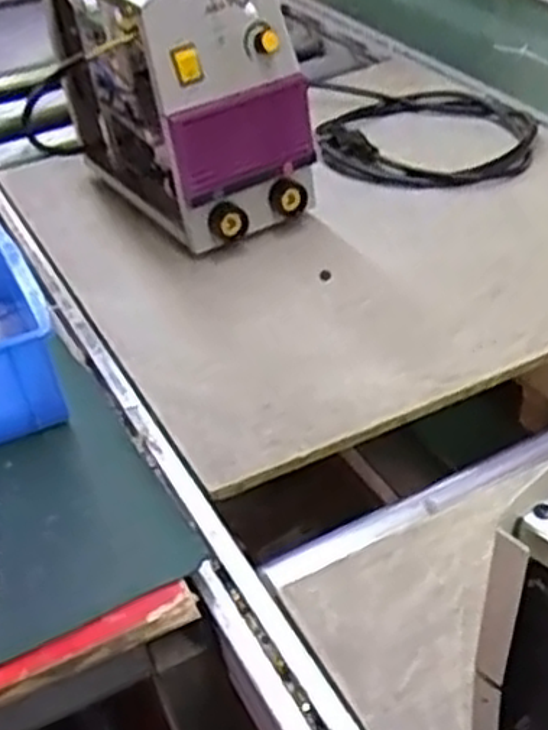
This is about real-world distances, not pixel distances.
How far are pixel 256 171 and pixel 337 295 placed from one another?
0.151 metres

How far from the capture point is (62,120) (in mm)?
1364

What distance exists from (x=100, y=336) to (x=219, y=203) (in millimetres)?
179

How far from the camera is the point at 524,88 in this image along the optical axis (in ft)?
4.465

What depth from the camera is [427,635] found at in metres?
0.559

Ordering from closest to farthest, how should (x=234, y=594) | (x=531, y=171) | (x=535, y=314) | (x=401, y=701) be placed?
(x=401, y=701)
(x=234, y=594)
(x=535, y=314)
(x=531, y=171)

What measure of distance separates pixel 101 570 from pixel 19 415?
6.38 inches

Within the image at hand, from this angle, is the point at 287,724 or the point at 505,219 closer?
the point at 287,724

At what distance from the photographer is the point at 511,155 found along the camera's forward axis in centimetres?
108.4

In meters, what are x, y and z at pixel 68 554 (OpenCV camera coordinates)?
(-0.141, 0.131, 0.635)

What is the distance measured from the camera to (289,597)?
1.973 ft

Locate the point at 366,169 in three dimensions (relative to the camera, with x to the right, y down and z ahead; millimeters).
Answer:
(108, -221, 1088)

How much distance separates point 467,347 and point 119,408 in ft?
1.015

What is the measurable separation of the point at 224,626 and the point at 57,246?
62.4 centimetres

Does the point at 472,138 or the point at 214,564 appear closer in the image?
the point at 214,564

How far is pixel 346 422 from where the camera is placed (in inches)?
28.89

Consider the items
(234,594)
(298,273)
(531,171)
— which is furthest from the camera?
(531,171)

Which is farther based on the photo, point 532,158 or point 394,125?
point 394,125

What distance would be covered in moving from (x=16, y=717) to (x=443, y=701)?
10.55 inches

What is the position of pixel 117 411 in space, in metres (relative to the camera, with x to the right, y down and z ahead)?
(-0.131, 0.041, 0.797)

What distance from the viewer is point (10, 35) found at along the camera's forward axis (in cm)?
178.1

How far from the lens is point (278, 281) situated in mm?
946

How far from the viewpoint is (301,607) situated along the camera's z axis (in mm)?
594
